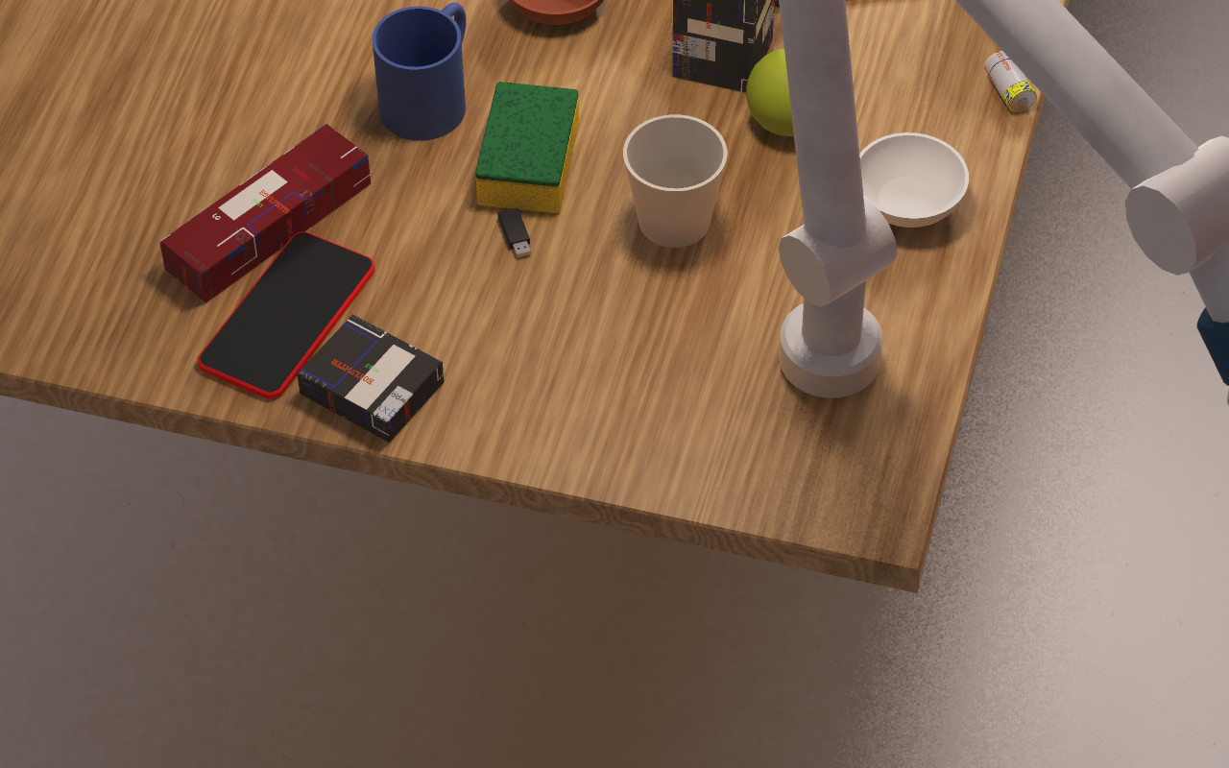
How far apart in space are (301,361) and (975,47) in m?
0.66

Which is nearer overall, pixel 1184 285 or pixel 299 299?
pixel 299 299

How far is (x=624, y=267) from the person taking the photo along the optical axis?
8.224 feet

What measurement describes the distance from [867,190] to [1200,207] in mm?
713

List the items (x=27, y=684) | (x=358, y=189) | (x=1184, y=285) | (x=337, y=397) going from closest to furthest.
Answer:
1. (x=337, y=397)
2. (x=358, y=189)
3. (x=27, y=684)
4. (x=1184, y=285)

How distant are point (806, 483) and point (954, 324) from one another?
200 millimetres

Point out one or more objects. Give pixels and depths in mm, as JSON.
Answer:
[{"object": "phone", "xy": [286, 315], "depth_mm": 2467}, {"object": "mug", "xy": [421, 71], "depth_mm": 2531}]

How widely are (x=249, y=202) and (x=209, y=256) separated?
6.4 cm

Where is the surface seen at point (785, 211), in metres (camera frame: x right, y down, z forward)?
(0.141, -0.142, 2.543)

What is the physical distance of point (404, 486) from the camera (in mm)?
3141

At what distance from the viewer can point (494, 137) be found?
8.343 feet

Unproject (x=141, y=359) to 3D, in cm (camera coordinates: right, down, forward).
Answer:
(-37.5, -1.9, 245.1)

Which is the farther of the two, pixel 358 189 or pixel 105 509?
pixel 105 509

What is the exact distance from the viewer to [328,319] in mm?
2465

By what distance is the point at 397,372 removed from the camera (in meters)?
2.41

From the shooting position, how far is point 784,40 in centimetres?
219.6

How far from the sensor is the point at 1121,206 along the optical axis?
3368 millimetres

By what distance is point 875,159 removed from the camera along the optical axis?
2.55 meters
